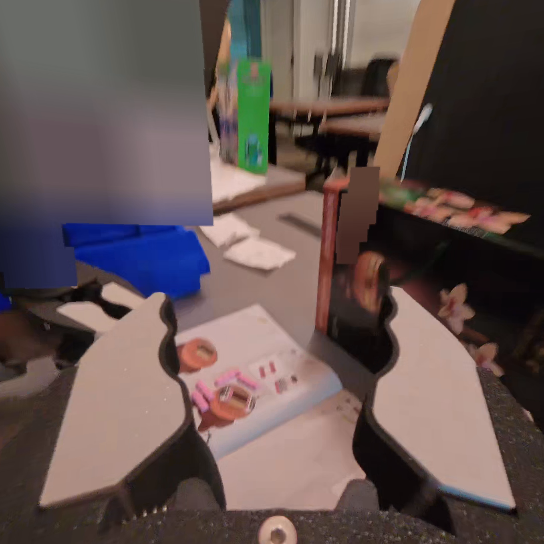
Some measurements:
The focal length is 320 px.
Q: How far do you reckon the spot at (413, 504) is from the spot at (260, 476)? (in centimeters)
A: 24.5
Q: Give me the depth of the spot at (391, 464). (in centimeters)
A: 6.0
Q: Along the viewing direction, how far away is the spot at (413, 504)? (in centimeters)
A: 5.7
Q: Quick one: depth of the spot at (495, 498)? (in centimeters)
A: 5.2
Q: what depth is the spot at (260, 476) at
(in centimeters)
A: 25.9
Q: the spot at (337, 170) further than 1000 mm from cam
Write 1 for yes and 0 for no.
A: 1
